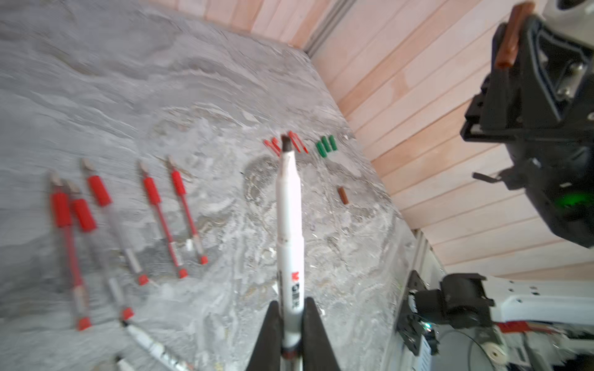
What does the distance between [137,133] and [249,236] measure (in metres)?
0.190

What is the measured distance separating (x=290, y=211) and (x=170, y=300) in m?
0.214

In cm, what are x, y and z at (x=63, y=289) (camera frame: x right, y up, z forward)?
(-19.0, -7.7, 17.4)

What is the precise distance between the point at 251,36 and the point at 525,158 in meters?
0.580

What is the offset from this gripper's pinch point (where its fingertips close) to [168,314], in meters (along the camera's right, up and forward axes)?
(-0.123, -0.065, 0.116)

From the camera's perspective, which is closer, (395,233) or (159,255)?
(159,255)

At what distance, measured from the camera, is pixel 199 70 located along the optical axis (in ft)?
1.216

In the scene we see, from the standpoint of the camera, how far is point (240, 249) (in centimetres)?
28.6

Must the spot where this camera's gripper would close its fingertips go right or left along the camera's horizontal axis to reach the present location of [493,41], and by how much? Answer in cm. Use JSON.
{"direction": "right", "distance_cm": 16.1}

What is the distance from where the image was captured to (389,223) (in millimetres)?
611

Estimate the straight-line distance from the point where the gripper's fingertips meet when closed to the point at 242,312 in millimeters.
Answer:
193

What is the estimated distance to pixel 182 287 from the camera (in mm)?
228

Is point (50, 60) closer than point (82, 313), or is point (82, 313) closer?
point (82, 313)

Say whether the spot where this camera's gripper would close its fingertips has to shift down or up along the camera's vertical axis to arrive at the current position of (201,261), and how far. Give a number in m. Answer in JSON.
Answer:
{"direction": "down", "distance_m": 0.026}

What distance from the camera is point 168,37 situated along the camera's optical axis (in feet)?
1.166

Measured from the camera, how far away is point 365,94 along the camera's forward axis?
2.390ft

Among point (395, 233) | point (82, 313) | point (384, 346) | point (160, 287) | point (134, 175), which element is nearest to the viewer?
point (82, 313)

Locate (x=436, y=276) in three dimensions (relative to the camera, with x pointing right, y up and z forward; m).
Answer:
(0.472, -0.259, 0.673)

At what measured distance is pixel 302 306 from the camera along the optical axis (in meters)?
0.081

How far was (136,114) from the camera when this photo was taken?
0.270m

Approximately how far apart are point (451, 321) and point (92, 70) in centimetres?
69.6

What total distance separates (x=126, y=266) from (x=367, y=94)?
777 millimetres

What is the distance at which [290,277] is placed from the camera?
0.076 metres

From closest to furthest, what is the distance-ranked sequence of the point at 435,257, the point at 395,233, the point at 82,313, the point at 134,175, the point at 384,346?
the point at 82,313, the point at 134,175, the point at 384,346, the point at 395,233, the point at 435,257

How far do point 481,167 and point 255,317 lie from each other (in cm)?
72.2

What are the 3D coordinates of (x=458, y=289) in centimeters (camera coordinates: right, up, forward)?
(33.2, -18.2, 41.3)

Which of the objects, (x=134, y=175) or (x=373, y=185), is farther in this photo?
(x=373, y=185)
